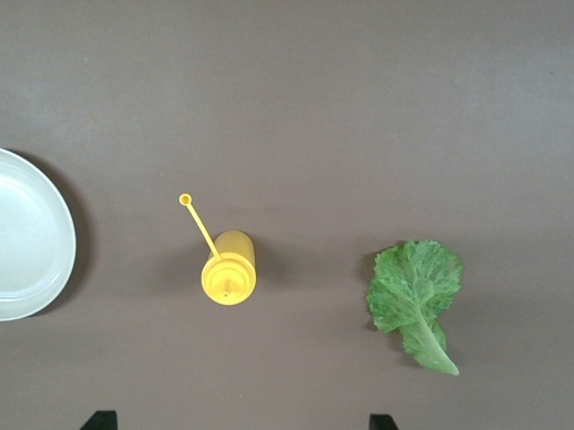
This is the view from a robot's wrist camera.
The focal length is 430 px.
[request] Suppose the green lettuce leaf was the goal and the gripper had been traveling to the left as the camera sees it. Has it overshot or stopped short?
[reply] Overshot.
[request] From the camera's view, to sweep the green lettuce leaf away from the gripper, do you sweep to the left?
[reply] No.
